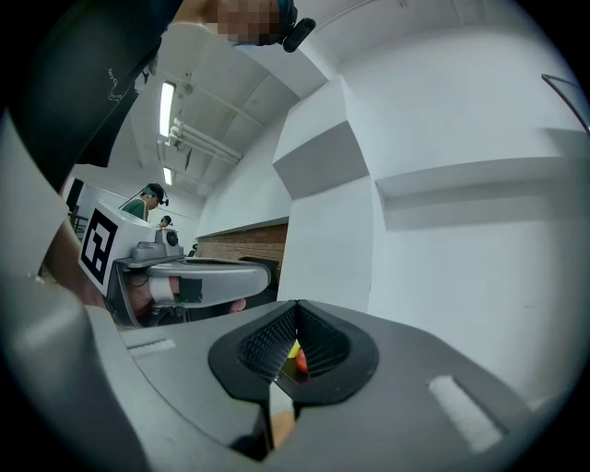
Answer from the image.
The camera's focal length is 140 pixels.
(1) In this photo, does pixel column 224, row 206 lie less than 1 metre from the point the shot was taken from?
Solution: No.
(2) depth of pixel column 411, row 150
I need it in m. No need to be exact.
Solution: 0.36 metres.
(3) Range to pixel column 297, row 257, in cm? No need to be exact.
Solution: 59 centimetres.
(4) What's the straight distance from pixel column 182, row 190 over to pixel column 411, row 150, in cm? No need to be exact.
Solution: 621 centimetres.
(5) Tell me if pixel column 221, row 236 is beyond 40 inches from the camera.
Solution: Yes.
